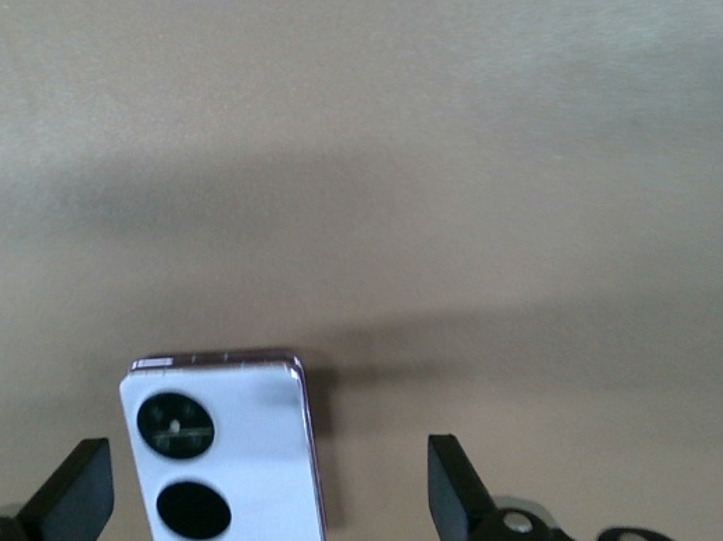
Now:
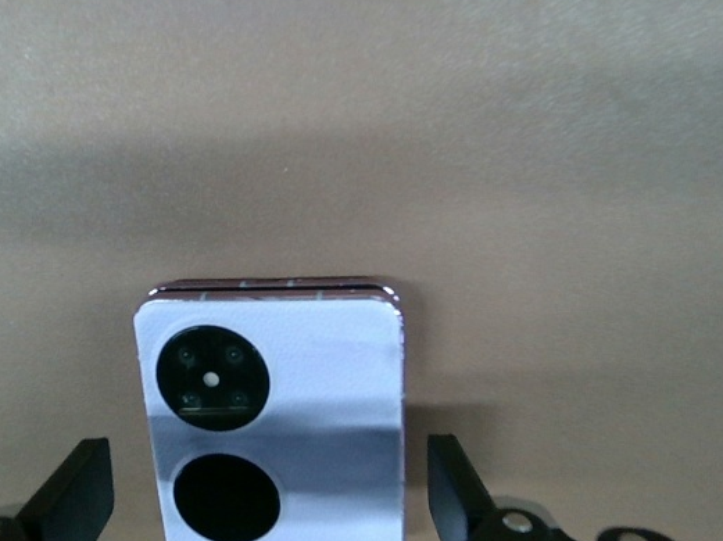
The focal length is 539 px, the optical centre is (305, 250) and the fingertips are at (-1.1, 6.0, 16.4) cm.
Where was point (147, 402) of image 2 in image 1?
[133, 445]
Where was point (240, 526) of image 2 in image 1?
[205, 530]
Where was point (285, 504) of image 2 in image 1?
[234, 513]
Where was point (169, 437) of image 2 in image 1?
[150, 469]
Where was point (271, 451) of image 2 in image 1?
[221, 477]
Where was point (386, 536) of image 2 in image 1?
[308, 536]
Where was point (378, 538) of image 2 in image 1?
[303, 538]
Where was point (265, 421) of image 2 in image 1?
[214, 456]
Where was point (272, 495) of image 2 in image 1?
[225, 508]
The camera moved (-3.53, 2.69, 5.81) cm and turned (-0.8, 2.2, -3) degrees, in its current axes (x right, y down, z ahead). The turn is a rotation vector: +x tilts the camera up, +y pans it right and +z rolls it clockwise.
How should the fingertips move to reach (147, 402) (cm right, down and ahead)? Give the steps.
Same point in image 1: (133, 445)
Lens distortion: small
With the camera's turn undone = (133, 445) rotated by (0.8, -2.2, 3) degrees = (101, 429)
Parallax in x = 101 - 147 = -46 px
Pixels from centre = 101 - 305 = -204 px
Depth = (focal length * move right - pixels from centre * move ahead) / parallax = (539 * (-3.53) - (-204) * 5.81) / (-46) = (-1902.67 - (-1185.24)) / (-46) = -717.43 / (-46) = 15.6 cm
Right of the camera = (x - centre x) * depth / focal length = (147 - 305) * 15.6 / 539 = -4.6 cm
Down from the camera = (y - centre y) * depth / focal length = (402 - 250) * 15.6 / 539 = 4.4 cm
Offset = (right, down, depth) - fingertips = (-4.6, 4.4, 15.6) - (-1.1, 6.0, 16.4) = (-3.5, -1.6, -0.8) cm
Between the fingers? maybe
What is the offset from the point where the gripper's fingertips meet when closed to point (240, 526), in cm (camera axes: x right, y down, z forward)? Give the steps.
Same point in image 1: (205, 530)
Lens distortion: small
With the camera's turn undone = (205, 530) rotated by (0.8, -2.2, 3) degrees = (170, 517)
Parallax in x = 170 - 240 = -70 px
Pixels from centre = 170 - 305 = -135 px
Depth = (focal length * move right - pixels from centre * move ahead) / parallax = (539 * (-3.53) - (-135) * 5.81) / (-70) = (-1902.67 - (-784.35)) / (-70) = -1118.32 / (-70) = 16.0 cm
Right of the camera = (x - centre x) * depth / focal length = (240 - 305) * 16.0 / 539 = -1.9 cm
Down from the camera = (y - centre y) * depth / focal length = (526 - 250) * 16.0 / 539 = 8.2 cm
Offset = (right, down, depth) - fingertips = (-1.9, 8.2, 16.0) - (-1.1, 6.0, 16.4) = (-0.8, 2.2, -0.4) cm
Between the fingers? no
